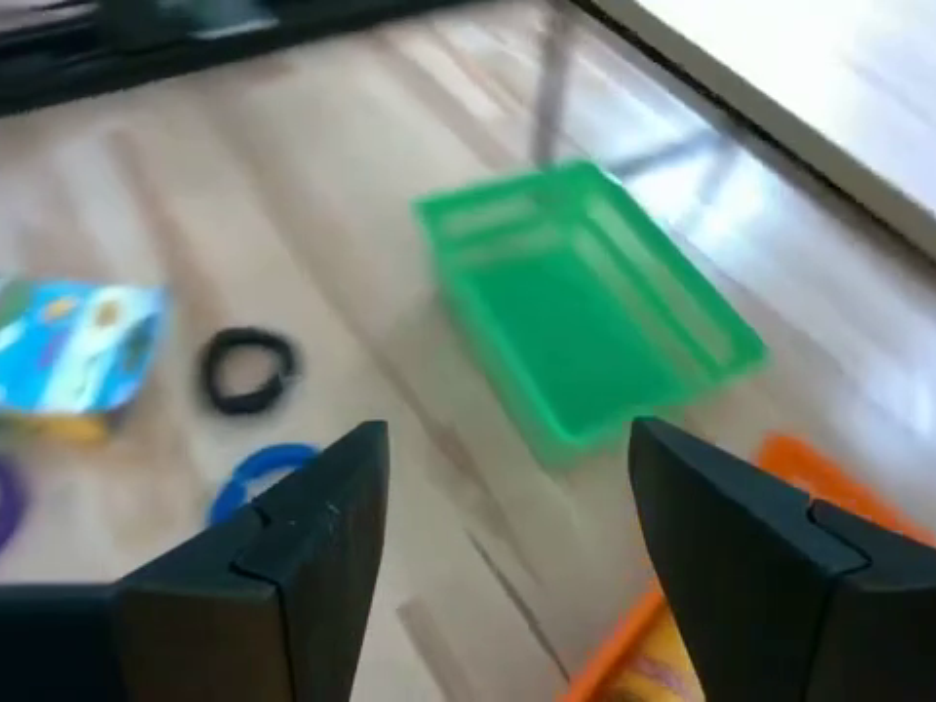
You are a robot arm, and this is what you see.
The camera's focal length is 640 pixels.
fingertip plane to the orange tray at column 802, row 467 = 0.127 metres
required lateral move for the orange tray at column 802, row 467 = right
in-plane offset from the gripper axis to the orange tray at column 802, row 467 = right 0.127 metres; down 0.079 metres
